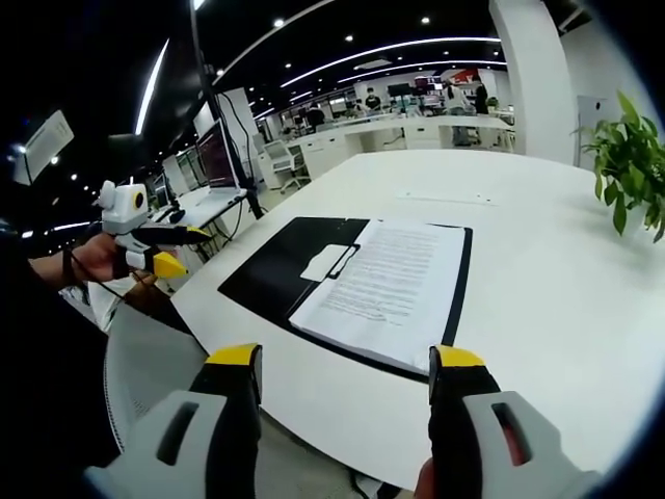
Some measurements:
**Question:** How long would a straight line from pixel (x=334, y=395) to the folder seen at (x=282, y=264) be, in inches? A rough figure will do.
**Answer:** Best guess: 12 in.

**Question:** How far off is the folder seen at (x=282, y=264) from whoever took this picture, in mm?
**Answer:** That's 472 mm.

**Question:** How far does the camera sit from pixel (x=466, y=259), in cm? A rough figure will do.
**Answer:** Roughly 33 cm.

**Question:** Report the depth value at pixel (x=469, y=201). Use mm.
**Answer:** About 484 mm from the camera.

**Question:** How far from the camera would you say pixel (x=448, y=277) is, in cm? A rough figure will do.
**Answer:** 31 cm, roughly.

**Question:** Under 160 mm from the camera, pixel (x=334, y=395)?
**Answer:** no

